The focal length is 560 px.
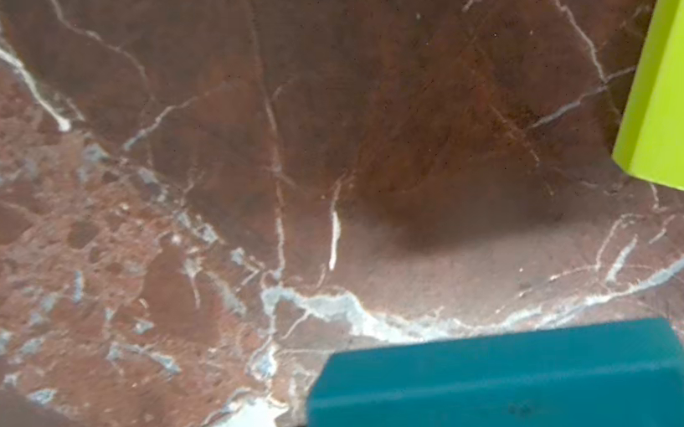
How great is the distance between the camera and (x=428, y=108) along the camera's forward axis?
4.98 inches

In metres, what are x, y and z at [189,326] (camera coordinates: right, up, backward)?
(-0.033, -0.024, -0.154)

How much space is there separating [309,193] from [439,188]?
3.0 cm

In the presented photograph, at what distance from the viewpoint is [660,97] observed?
10.2cm

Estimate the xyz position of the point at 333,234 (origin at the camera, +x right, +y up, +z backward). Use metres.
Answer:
(-0.001, -0.004, -0.140)

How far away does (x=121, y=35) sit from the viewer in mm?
135

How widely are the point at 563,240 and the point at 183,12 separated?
9.7 centimetres

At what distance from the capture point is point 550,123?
0.122 metres

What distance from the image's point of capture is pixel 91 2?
13.4cm

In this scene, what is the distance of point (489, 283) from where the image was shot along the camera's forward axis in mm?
137

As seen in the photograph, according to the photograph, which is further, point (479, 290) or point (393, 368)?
point (479, 290)

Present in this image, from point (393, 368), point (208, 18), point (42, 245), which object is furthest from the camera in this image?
point (42, 245)

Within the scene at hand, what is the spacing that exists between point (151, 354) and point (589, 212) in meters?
0.109

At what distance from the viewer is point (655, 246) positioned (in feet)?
0.412

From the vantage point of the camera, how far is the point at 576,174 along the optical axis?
124 mm

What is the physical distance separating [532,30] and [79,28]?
9.6 cm

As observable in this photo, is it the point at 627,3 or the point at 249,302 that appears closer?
the point at 627,3
